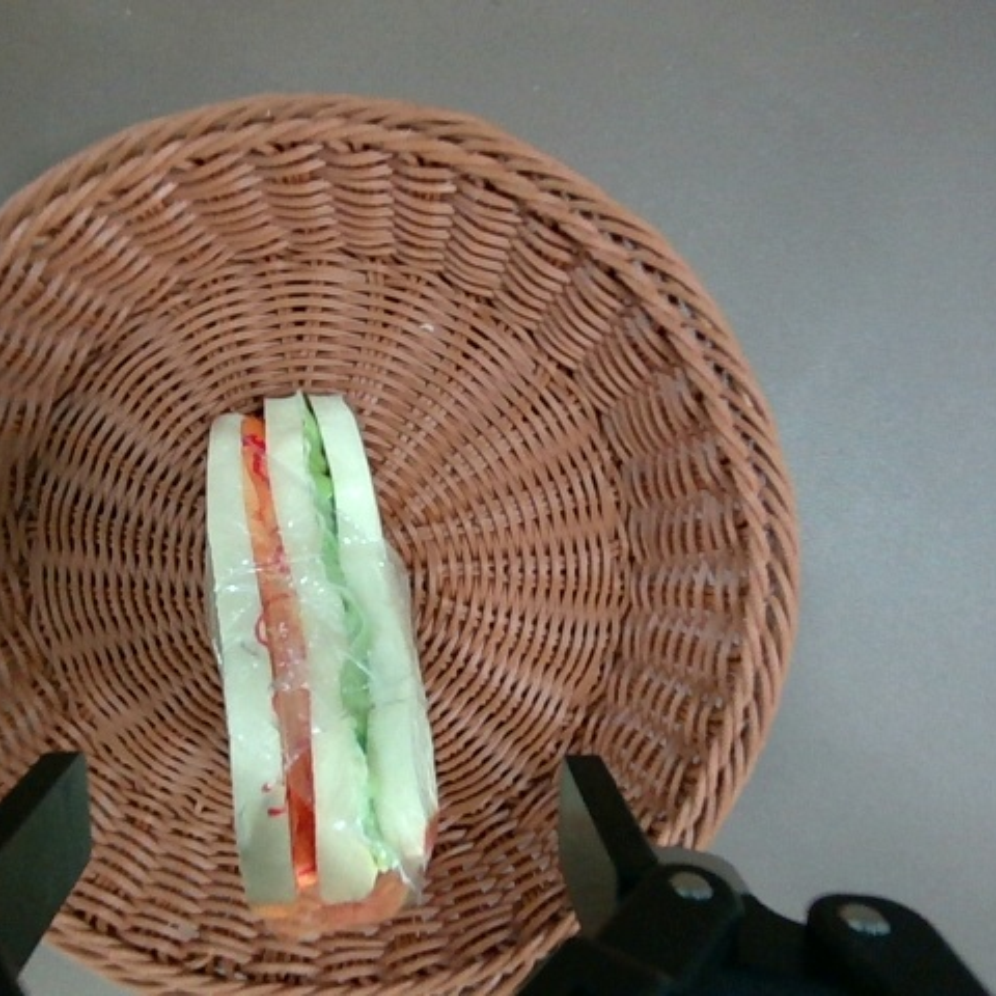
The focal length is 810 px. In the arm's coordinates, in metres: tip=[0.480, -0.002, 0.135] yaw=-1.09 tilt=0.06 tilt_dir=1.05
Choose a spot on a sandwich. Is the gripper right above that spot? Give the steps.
Sandwich: pixel (316, 673)
Spot straight below the gripper: (344, 706)
Gap right in the picture ≈ -0.007 m
Gap up in the picture ≈ 0.006 m
Picture right, in the arm's axes = (cos(yaw), sin(yaw)) = (cos(-1.09), sin(-1.09)) = (0.462, -0.887)
Picture up, in the arm's axes = (-sin(yaw), cos(yaw)) = (0.887, 0.462)
Move = gap right * picture right + gap up * picture up = -0.007 * (0.462, -0.887) + 0.006 * (0.887, 0.462) = (0.002, 0.009) m
New position = tip + move = (0.480, -0.002) + (0.002, 0.009) = (0.482, 0.007) m
Length of the move = sqrt(0.002^2 + 0.009^2) = 0.009 m
Lined up (within 0.02 m)? 0.009 < 0.02, so yes
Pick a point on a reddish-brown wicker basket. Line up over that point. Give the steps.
Reddish-brown wicker basket: pixel (613, 416)
Spot straight below the gripper: (344, 706)
Gap right in the picture ≈ 0.085 m
Gap up in the picture ≈ 0.070 m
Picture right, in the arm's axes = (cos(yaw), sin(yaw)) = (cos(-1.09), sin(-1.09)) = (0.462, -0.887)
Picture up, in the arm's axes = (-sin(yaw), cos(yaw)) = (0.887, 0.462)
Move = gap right * picture right + gap up * picture up = 0.085 * (0.462, -0.887) + 0.070 * (0.887, 0.462) = (0.101, -0.043) m
New position = tip + move = (0.480, -0.002) + (0.101, -0.043) = (0.581, -0.045) m
Length of the move = sqrt(0.101^2 + (-0.043)^2) = 0.110 m
Already lined up (within 0.02 m)? 0.110 >= 0.02, so no
